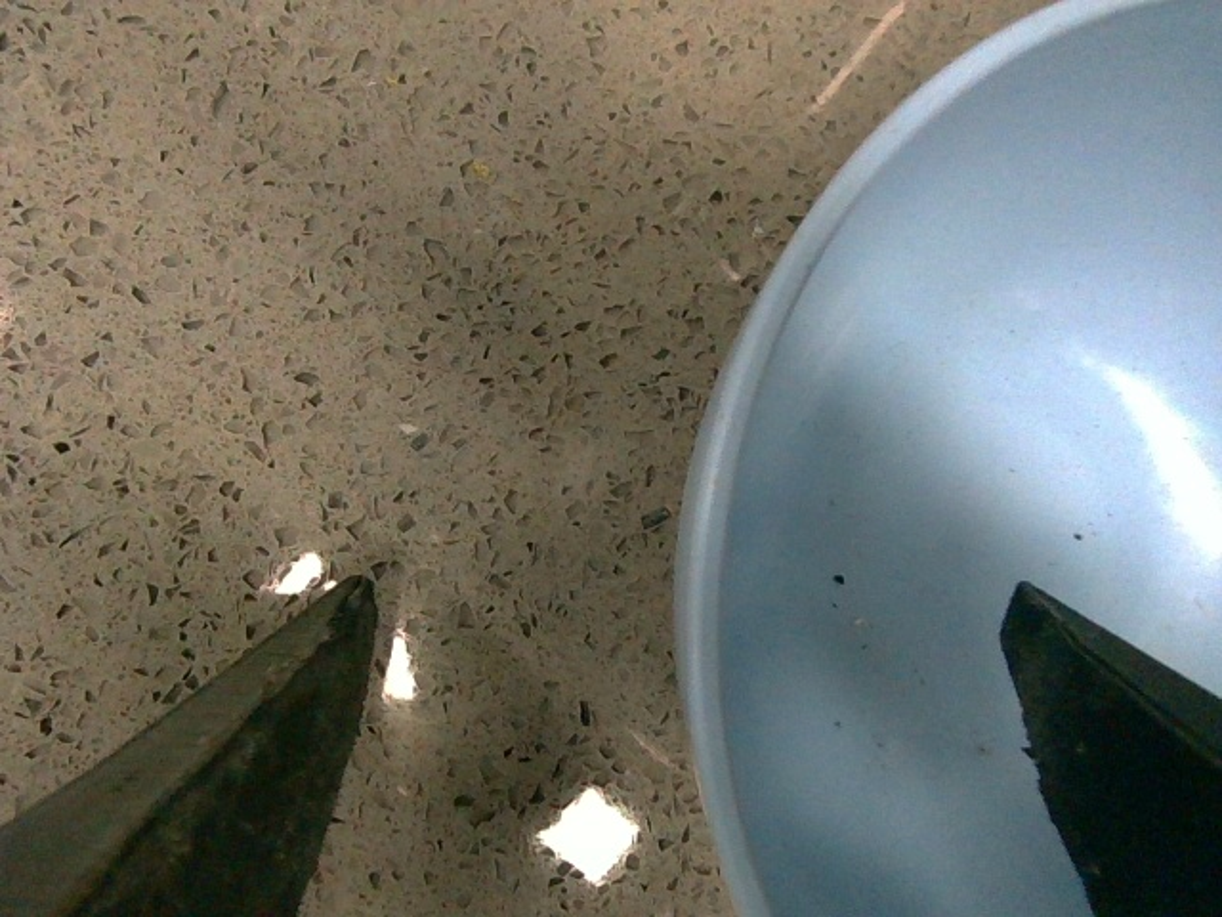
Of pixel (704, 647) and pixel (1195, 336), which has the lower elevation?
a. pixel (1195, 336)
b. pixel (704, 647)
a.
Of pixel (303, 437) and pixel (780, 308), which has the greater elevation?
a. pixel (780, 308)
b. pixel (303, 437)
a.
